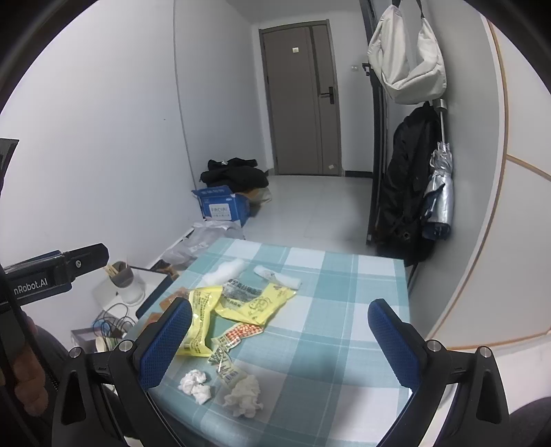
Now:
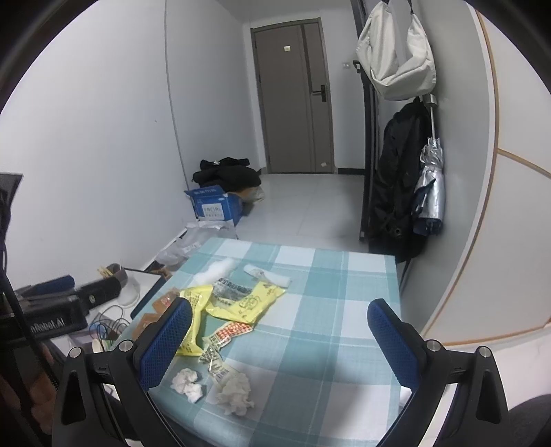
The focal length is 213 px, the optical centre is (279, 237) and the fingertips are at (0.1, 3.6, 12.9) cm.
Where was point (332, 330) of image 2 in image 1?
[342, 333]
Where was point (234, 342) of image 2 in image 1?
[243, 344]
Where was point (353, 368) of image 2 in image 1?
[362, 371]
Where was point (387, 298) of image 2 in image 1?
[393, 300]
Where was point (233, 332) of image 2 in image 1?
[242, 333]
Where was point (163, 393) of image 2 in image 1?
[169, 394]
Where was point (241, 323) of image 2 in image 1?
[251, 324]
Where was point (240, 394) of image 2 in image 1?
[250, 396]
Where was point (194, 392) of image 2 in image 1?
[202, 393]
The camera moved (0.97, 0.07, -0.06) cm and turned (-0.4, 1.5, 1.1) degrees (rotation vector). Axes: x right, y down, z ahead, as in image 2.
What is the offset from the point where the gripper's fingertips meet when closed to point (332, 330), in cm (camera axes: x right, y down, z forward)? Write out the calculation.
In image 1: (342, 333)
Lens distortion: too large to triangulate
Depth ≈ 27.3 cm
Right of the camera ≈ 7.5 cm
Down from the camera ≈ 13.1 cm
From the fingertips = (right, down, depth) - fingertips = (7.5, 13.1, 27.3) - (0.1, 3.6, 12.9) = (7.4, 9.5, 14.4) cm
Would closing now pinch that exact spot? no
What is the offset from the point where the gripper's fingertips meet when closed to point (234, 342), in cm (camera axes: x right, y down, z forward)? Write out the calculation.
In image 1: (243, 344)
Lens distortion: too large to triangulate
Depth ≈ 27.2 cm
Right of the camera ≈ -6.5 cm
Down from the camera ≈ 15.0 cm
From the fingertips = (right, down, depth) - fingertips = (-6.5, 15.0, 27.2) - (0.1, 3.6, 12.9) = (-6.6, 11.4, 14.3) cm
Would closing now pinch that exact spot? no
